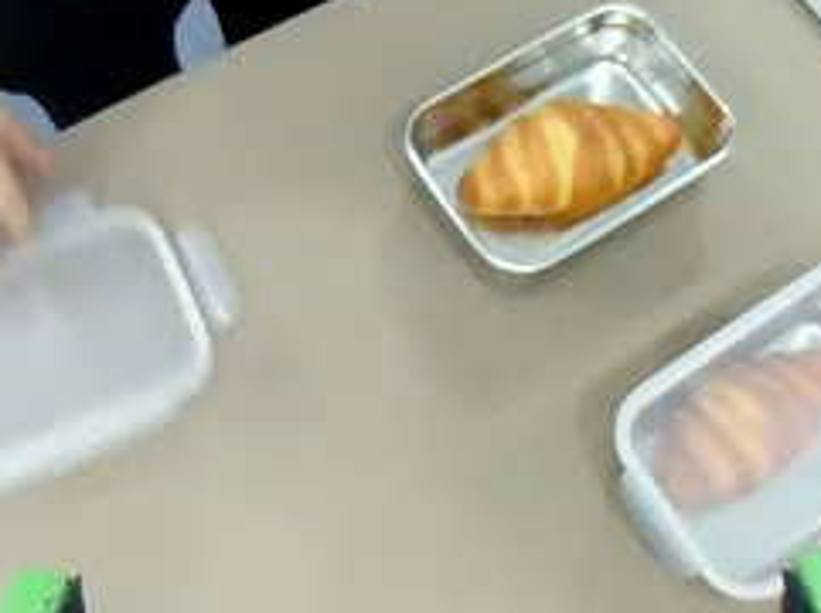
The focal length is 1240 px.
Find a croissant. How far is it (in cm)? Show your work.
Location: (567, 161)
Edges: (480, 156), (660, 171)
Apparent span = √((660 - 480)² + (171 - 156)²) = 181 px
Real span ≈ 11.3 cm
Depth = focal length × real span / apparent span = 1240 × 11.3 / 181 = 77.4 cm
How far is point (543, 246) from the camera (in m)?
0.754
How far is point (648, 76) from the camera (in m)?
0.782
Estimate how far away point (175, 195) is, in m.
0.756
